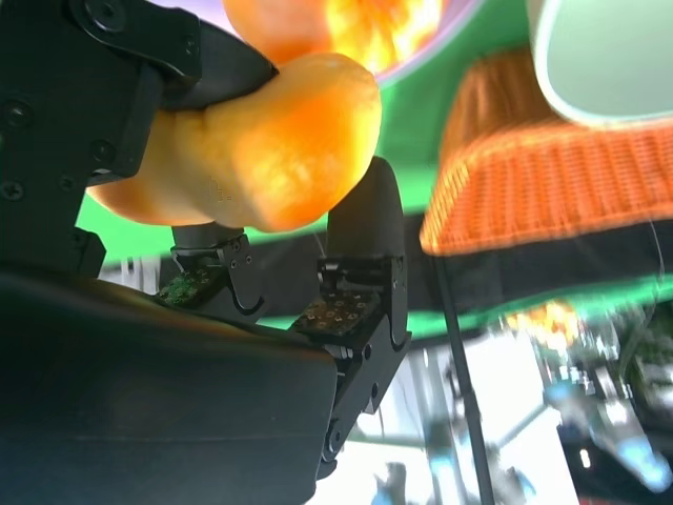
Prompt: How far apart, point to point, are the spot at (566, 158) and the spot at (604, 365)? In inches, please.
Response: The distance of the spot at (566, 158) from the spot at (604, 365) is about 34.5 inches.

Prompt: Tell me if the spot at (420, 450) is beyond 30 inches from the camera. (Y/N)
Response: Y

Prompt: Please determine whether the spot at (349, 486) is closer to the camera than the spot at (604, 365). (Y/N)
Response: N

Prompt: I'm trying to figure out if the spot at (566, 158) or the spot at (541, 308) is closer to the camera. Which?
Response: Measured from the camera, the closer of the spot at (566, 158) and the spot at (541, 308) is the spot at (566, 158).

